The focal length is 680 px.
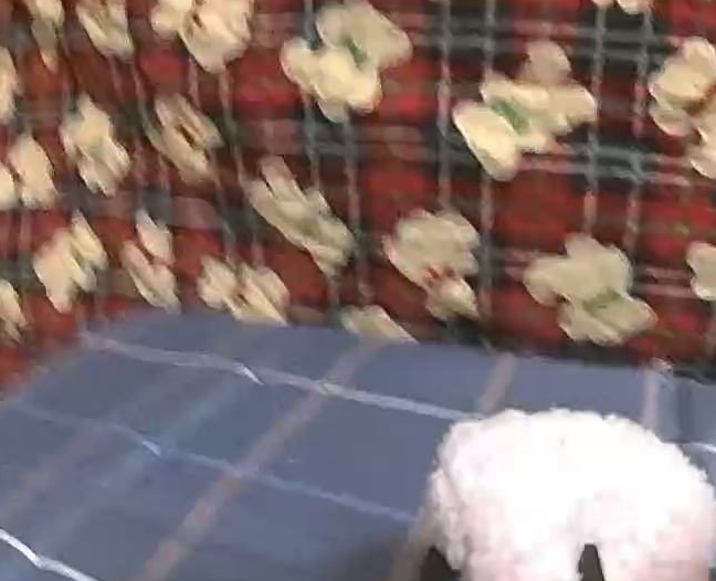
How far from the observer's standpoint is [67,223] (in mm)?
542

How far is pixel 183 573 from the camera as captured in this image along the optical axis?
233mm

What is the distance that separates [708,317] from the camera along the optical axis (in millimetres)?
362

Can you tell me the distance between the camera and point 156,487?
0.939ft

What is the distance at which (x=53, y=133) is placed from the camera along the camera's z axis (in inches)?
20.53

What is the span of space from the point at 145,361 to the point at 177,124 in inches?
6.37

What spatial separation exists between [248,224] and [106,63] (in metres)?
0.167

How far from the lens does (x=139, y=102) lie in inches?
18.07

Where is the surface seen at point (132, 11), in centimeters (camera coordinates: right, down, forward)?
(-16.2, -19.2, 41.9)

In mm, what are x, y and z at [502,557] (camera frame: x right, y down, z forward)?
(21, 41, 97)

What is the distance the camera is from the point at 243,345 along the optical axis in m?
0.437

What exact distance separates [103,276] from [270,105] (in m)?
0.231

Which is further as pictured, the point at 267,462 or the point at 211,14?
the point at 211,14

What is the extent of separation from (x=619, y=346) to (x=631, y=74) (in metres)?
0.166

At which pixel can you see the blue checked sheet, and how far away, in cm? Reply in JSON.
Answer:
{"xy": [91, 526], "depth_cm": 25.8}

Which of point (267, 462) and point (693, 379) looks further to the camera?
point (693, 379)

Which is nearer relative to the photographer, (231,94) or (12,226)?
(231,94)

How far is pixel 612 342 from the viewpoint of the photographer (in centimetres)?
39.1
